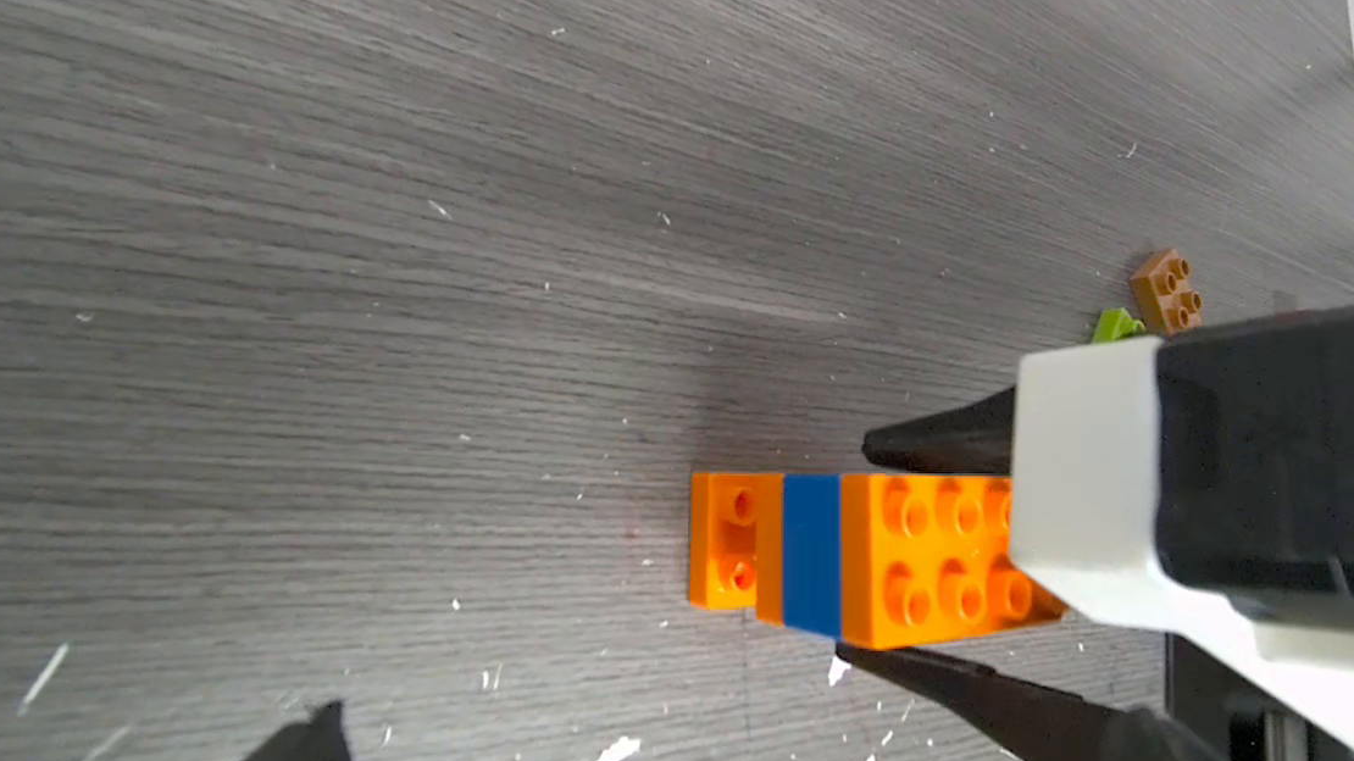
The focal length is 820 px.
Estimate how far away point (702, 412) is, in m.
0.23
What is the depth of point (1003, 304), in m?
0.32
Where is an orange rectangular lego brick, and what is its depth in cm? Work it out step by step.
Position in the image: (734, 501)
Edge pixels: (733, 608), (737, 473)
Size in pixels = √((737 - 733)² + (608 - 473)²) = 135 px
Real size ≈ 3.3 cm
Depth = focal length · real size / size in pixels = 820 · 3.3 / 135 = 20.0 cm
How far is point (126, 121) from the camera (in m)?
0.16
